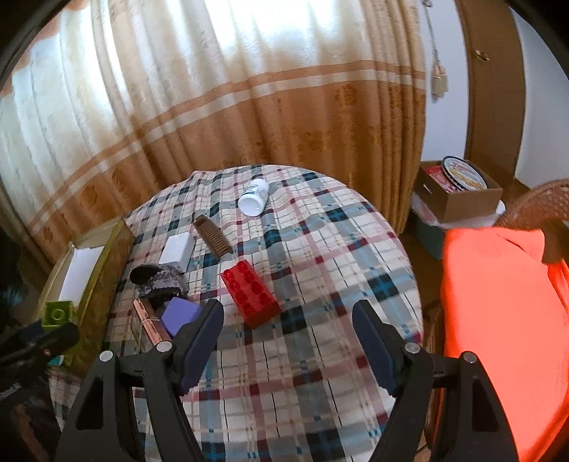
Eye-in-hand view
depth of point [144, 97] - 16 inches
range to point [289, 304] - 7 inches
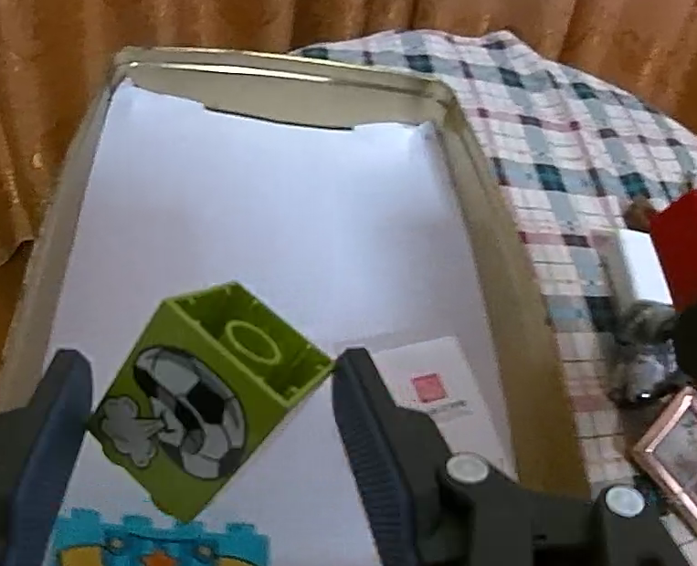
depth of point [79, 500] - 7 inches
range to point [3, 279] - 34 inches
